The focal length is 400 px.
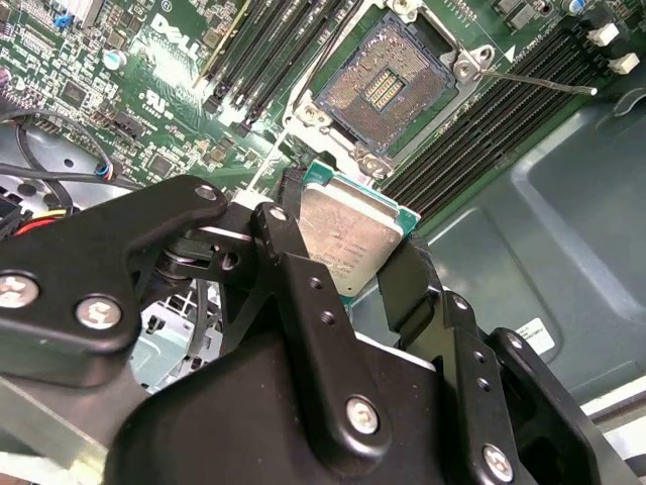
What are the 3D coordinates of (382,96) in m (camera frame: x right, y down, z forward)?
(0.033, -0.078, 0.217)

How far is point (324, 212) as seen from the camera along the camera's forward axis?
146 mm

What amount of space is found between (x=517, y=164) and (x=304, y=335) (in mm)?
214

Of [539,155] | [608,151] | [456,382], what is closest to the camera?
[456,382]

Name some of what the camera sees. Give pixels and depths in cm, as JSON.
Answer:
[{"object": "thin locking lever", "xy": [535, 82], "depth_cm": 16.9}, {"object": "cpu", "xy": [345, 233], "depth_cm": 15.1}]

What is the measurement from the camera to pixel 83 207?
28.5cm

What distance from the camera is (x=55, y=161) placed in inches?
10.13

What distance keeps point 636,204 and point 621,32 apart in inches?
3.37

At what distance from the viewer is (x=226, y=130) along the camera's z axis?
0.764 feet

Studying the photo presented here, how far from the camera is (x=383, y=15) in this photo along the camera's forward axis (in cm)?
19.5

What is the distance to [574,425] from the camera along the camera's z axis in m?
0.092

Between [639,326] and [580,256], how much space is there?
0.136 feet

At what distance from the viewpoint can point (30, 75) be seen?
216mm

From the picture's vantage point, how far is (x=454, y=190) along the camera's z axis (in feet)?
0.823

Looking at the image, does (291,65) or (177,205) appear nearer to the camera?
(177,205)

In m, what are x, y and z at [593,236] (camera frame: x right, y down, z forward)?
(0.123, -0.001, 0.179)

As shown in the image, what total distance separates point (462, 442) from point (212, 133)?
8.26 inches
